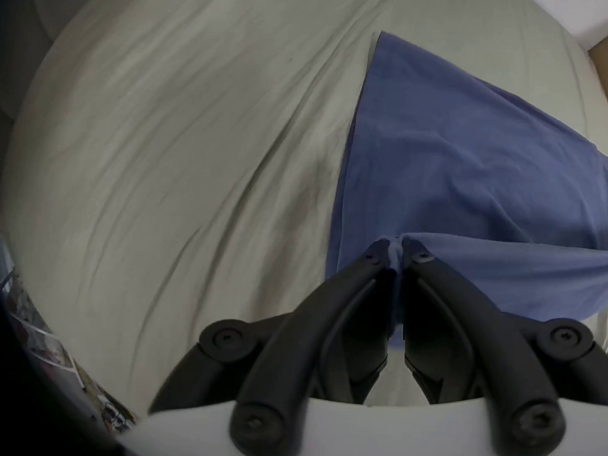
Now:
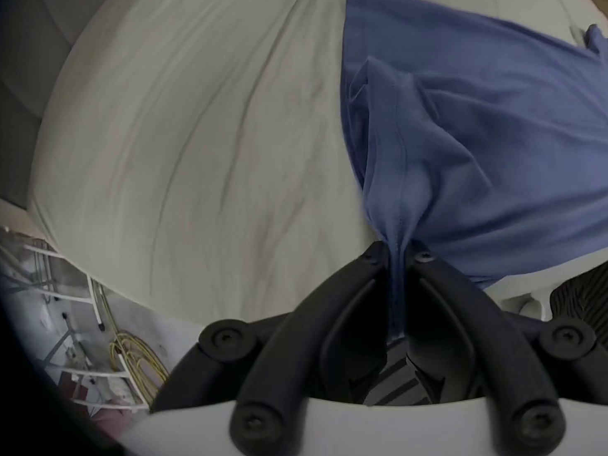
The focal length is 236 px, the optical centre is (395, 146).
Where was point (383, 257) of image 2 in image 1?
on the gripper
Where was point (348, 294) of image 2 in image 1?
on the gripper
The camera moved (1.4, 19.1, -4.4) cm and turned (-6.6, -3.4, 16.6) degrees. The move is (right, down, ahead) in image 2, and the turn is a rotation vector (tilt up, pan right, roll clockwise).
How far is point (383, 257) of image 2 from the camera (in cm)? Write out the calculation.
Match in image 1: it moves with the camera, so can't triangulate
Estimated depth ≈ 8.9 cm
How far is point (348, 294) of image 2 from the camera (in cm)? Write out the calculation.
Match in image 1: it moves with the camera, so can't triangulate
Estimated depth ≈ 6.7 cm
